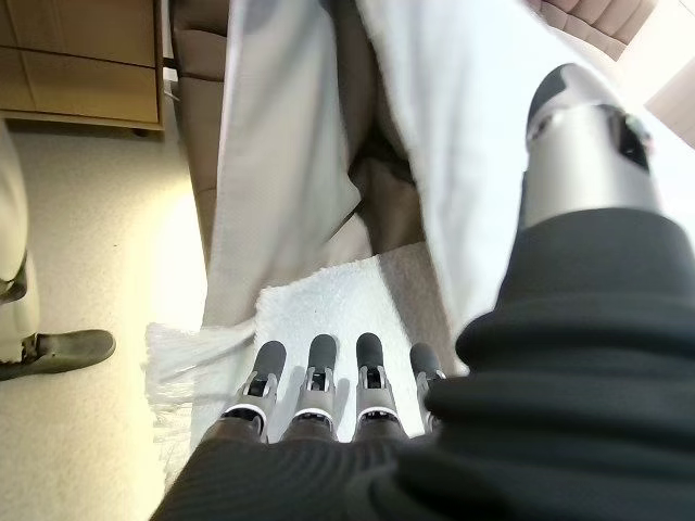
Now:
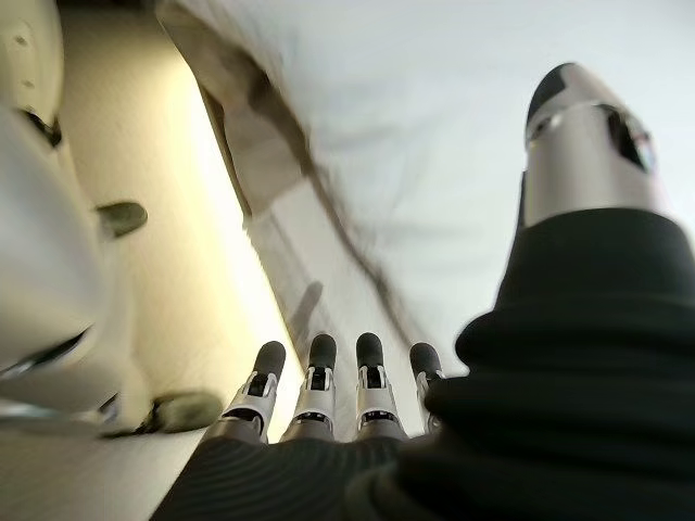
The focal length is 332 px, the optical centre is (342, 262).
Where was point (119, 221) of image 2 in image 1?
[69, 353]
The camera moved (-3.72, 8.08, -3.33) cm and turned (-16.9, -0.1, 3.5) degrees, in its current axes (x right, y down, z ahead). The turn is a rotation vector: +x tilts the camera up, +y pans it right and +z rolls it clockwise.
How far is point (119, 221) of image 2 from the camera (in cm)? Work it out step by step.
Match in image 1: (69, 353)
Lens distortion: small
With the camera's turn undone = (69, 353) rotated by (16.9, 0.1, -3.5) degrees = (84, 268)
Parallax in y = 268 − 221 = 47 px
Pixels from centre = 268 − 262 = 6 px
Depth = (focal length × move down − pixels from centre × move ahead) / parallax = (332 × 8.08 − 6 × (-3.33)) / 47 = (2682.56 − (-19.98)) / 47 = 2702.54 / 47 = 57.5 cm
